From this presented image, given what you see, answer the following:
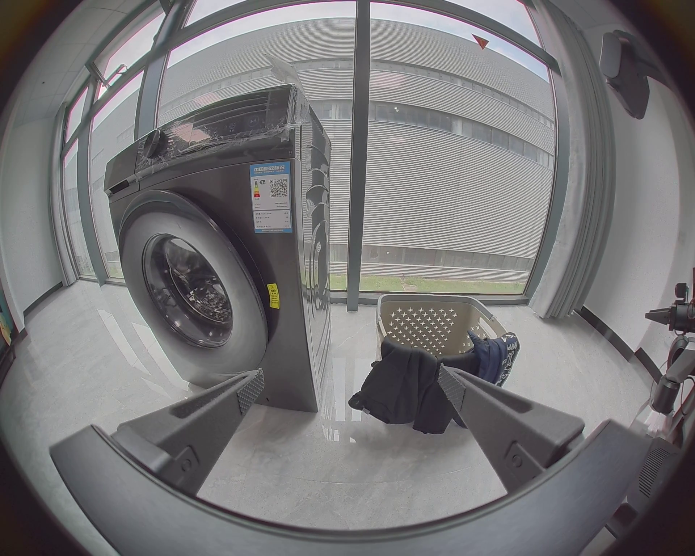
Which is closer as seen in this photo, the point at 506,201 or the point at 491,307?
the point at 506,201

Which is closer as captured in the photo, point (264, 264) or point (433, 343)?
point (264, 264)

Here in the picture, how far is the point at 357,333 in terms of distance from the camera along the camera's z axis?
3.116ft

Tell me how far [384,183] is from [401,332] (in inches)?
30.56

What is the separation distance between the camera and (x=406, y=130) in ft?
2.707

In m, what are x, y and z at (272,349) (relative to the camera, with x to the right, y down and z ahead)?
(-0.173, 0.168, 0.408)

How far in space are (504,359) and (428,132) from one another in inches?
43.29

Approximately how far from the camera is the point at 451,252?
111.9cm

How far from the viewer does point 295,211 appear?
0.914 ft

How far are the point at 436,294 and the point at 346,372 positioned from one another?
861 mm

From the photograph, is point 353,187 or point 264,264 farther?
point 353,187

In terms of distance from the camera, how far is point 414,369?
38.2 centimetres

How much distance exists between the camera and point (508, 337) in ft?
1.270

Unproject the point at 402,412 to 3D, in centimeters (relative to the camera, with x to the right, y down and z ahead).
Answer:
(14.5, 35.1, 41.6)

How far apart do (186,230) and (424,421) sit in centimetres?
72.7

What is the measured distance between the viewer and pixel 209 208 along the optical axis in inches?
10.75

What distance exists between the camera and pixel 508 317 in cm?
103.4

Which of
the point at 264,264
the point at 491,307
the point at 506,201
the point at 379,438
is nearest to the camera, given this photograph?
the point at 264,264

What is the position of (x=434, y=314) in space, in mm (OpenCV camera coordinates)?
(316, 135, 640)

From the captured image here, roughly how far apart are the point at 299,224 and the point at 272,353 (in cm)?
31.1

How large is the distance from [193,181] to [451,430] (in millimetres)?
953

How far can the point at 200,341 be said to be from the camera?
429 millimetres

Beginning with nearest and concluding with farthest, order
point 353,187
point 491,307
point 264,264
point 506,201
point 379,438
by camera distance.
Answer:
point 264,264
point 379,438
point 353,187
point 506,201
point 491,307
